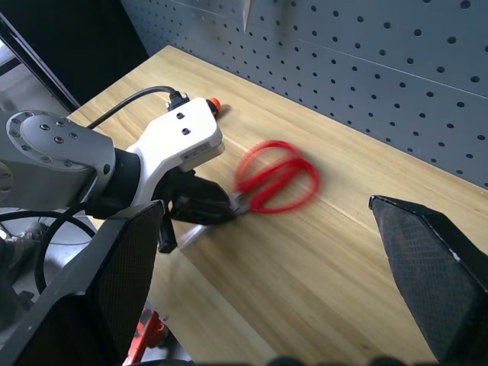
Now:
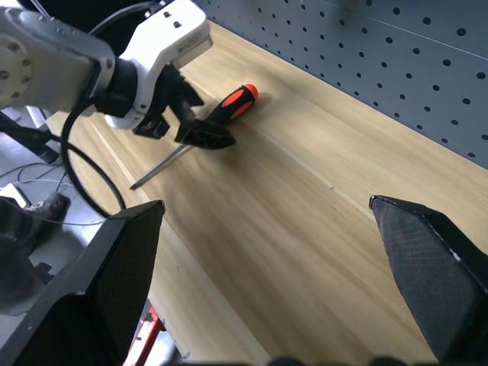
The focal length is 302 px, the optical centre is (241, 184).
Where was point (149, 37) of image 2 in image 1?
moved
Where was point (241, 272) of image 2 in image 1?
[212, 249]
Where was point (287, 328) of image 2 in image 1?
[251, 288]
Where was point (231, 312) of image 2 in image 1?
[204, 281]
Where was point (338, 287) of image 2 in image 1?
[291, 251]
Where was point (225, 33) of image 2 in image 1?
[193, 59]
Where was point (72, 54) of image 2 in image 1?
moved
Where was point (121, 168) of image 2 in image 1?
hidden
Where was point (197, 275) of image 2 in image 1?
[175, 255]
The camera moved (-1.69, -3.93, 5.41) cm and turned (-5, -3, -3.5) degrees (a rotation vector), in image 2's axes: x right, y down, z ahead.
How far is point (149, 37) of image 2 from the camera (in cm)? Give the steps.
In image 1: it moved, so can't triangulate
Estimated depth ≈ 24.4 cm
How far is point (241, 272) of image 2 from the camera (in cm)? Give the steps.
In image 1: (212, 249)
Lens distortion: small
Without the rotation = (212, 249) rotated by (5, 3, 3.5) degrees = (225, 220)
Shift in y = 220 − 272 = -52 px
Pixels from centre = 220 − 184 = 36 px
Depth = (focal length × move down − pixels from centre × move ahead) ÷ shift = (302 × (-3.93) − 36 × 5.41) ÷ (-52) = (-1186.86 − 194.76) ÷ (-52) = -1381.62 ÷ (-52) = 26.6 cm
